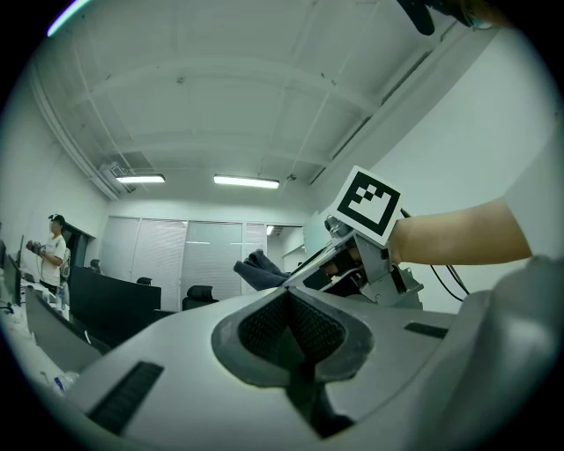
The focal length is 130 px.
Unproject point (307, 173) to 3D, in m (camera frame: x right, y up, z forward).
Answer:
(0.584, 1.332, 3.430)

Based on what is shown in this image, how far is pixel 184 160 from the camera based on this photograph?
245.1cm

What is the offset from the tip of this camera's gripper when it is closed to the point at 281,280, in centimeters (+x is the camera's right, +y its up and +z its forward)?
(-1.3, -2.4, 5.8)

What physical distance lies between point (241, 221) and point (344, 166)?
2465 millimetres

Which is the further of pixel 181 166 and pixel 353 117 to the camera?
pixel 181 166

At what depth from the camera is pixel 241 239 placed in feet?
8.709

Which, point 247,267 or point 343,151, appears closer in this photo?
point 247,267

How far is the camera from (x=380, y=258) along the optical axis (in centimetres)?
11.2

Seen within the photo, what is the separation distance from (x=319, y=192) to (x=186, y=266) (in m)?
3.476

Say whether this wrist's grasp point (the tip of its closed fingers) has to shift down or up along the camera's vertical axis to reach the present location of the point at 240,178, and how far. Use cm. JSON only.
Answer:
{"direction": "up", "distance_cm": 82.0}

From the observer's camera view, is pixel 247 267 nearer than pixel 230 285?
Yes

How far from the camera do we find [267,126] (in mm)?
2086

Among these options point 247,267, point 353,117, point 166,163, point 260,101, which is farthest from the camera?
point 166,163

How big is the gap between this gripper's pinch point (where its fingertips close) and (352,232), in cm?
7.3

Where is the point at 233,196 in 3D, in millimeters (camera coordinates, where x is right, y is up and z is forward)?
(-1215, 599, 2950)

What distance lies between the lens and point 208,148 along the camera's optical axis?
2.125 m

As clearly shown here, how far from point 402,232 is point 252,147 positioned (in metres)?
2.743

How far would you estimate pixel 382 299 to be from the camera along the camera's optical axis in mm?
121

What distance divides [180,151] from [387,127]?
3.875 metres

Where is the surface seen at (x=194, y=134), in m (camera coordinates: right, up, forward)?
(-1.685, 1.638, 1.916)

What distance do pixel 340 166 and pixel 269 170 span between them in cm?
166.7

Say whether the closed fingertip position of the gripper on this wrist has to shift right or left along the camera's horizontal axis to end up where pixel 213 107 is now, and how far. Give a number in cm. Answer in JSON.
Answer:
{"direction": "left", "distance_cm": 115.4}

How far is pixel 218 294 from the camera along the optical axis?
2128 mm

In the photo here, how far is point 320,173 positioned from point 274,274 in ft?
11.576

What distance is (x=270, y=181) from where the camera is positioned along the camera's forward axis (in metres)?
2.343

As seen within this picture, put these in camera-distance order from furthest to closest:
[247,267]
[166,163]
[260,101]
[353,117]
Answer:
1. [166,163]
2. [353,117]
3. [260,101]
4. [247,267]

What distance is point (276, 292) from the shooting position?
94 mm
